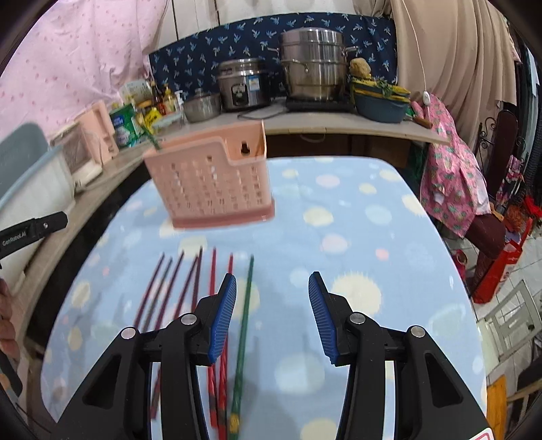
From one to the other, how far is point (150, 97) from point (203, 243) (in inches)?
48.40

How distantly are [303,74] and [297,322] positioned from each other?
2.695 feet

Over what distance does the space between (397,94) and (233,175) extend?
68.5 centimetres

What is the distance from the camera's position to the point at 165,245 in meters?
0.326

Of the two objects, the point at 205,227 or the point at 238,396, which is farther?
the point at 205,227

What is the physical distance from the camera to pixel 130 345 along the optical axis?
0.181 feet

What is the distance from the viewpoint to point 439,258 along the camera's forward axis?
236 mm

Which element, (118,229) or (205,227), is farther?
(118,229)

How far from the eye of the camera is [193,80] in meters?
0.989

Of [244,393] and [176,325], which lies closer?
[176,325]

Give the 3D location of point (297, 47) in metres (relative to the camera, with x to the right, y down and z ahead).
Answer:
(0.096, -0.680, 0.573)

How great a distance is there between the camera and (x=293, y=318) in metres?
0.216

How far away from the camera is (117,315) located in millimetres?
229

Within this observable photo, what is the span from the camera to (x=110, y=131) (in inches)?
21.58

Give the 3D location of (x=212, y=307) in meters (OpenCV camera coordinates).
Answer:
(-0.027, 0.036, 0.087)

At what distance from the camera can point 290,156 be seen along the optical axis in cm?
77.3

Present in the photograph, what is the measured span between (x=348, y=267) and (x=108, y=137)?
89.3 cm
